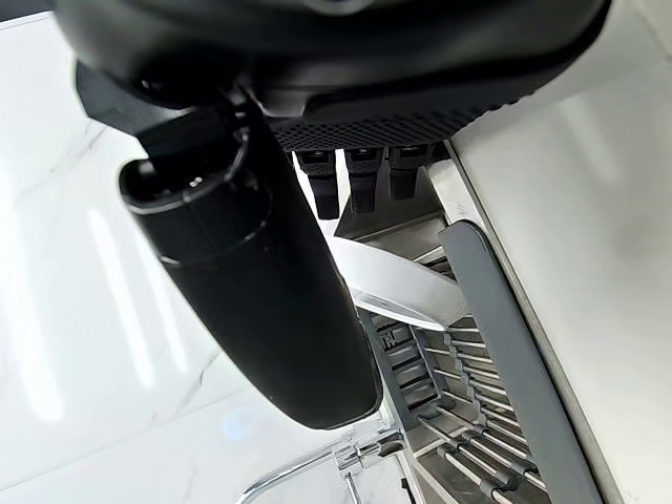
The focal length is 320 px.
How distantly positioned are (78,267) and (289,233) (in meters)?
0.708

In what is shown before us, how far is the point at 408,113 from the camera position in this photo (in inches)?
2.47

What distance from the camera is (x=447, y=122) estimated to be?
0.068 metres

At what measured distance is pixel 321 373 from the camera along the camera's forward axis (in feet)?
0.249

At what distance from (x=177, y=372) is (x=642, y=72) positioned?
654 millimetres

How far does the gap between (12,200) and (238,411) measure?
60.0 centimetres

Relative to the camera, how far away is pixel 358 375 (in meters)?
0.082

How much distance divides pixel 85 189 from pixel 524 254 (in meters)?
0.768

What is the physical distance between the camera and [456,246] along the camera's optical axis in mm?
152

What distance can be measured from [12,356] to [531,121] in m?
0.801

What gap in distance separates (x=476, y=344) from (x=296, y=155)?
28.2cm

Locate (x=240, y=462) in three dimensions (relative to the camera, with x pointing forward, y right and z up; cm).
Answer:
(54.1, -16.4, -34.5)

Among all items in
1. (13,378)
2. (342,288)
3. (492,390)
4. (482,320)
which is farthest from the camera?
(13,378)

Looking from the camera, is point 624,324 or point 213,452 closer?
point 624,324

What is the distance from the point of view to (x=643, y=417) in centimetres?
9.6

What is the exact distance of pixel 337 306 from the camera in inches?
2.81

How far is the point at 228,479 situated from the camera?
1.753 ft

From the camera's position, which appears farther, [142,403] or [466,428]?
[142,403]

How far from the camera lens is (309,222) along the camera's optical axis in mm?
64

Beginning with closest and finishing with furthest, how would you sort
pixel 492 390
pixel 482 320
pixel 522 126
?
pixel 522 126 → pixel 482 320 → pixel 492 390

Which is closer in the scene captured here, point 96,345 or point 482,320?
point 482,320

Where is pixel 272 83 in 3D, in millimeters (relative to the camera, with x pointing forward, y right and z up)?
(51, -10, 29)

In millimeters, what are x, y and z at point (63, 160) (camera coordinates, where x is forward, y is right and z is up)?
(630, -547, 204)
